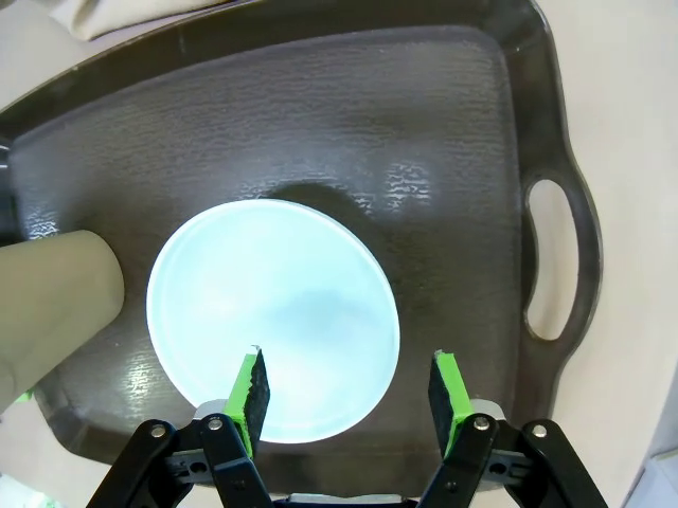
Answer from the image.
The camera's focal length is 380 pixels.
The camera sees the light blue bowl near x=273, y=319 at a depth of 16 cm.
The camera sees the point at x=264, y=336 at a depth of 16 cm.
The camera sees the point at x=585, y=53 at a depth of 16 cm.
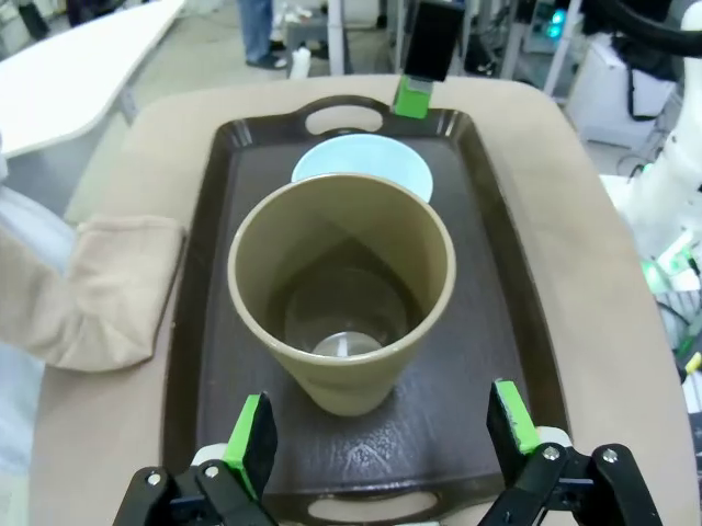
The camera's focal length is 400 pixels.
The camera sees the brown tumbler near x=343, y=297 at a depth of 25 cm.
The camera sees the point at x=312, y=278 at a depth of 22 cm.
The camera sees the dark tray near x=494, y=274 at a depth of 33 cm.
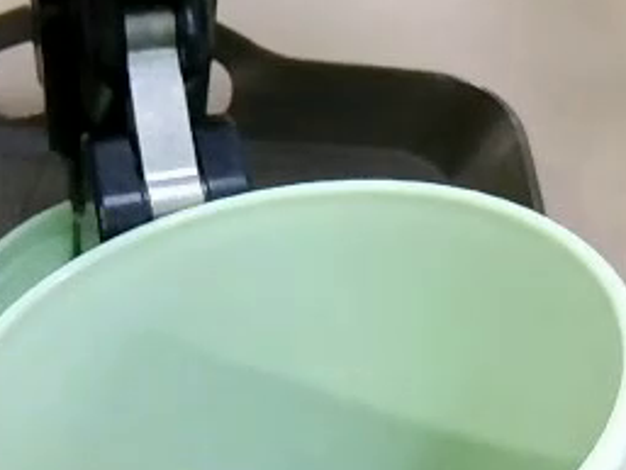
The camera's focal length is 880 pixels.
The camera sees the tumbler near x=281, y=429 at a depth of 14 cm.
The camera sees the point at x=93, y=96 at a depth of 15 cm.
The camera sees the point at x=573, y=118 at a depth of 35 cm.
